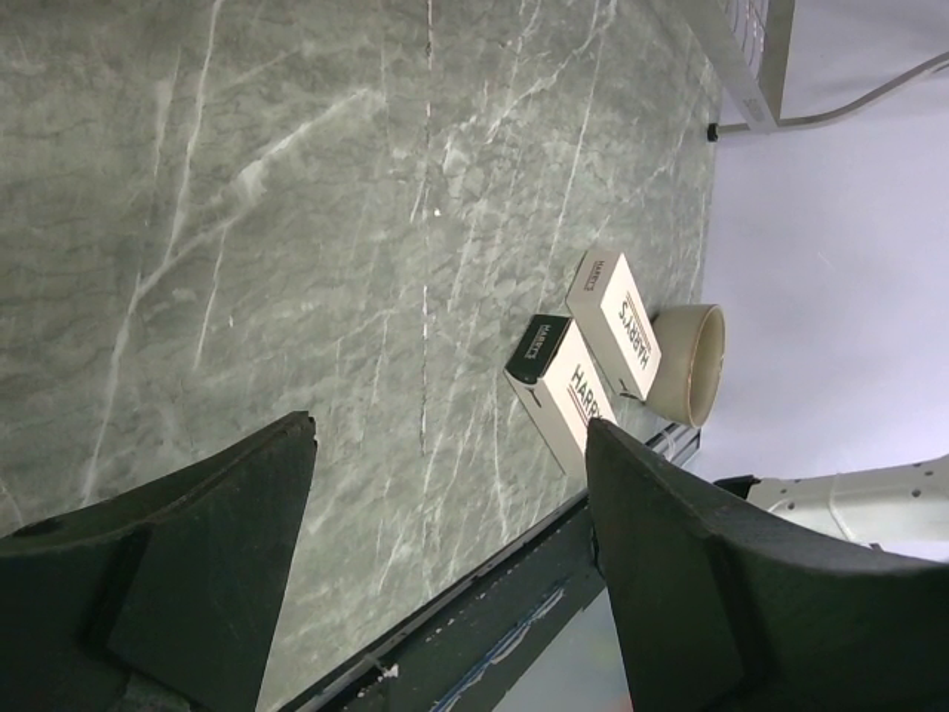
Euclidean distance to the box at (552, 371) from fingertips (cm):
27.1
